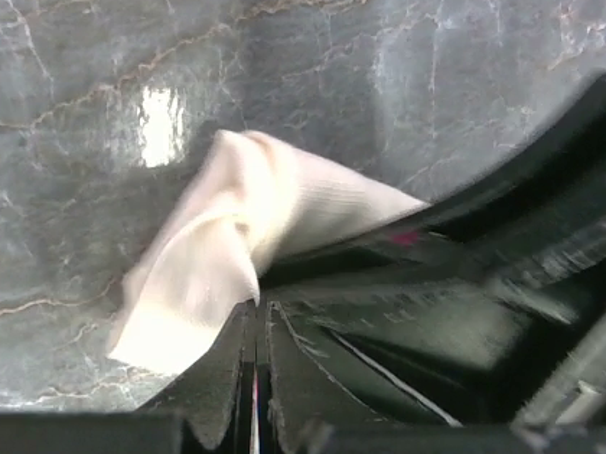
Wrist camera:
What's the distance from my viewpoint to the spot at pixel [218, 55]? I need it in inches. 6.4
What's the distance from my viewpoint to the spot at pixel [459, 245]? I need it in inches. 5.6
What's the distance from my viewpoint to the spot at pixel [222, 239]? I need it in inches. 5.8
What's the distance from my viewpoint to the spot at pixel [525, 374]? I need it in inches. 5.2
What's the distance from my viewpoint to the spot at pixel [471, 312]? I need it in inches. 5.2
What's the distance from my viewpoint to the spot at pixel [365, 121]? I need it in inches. 7.6
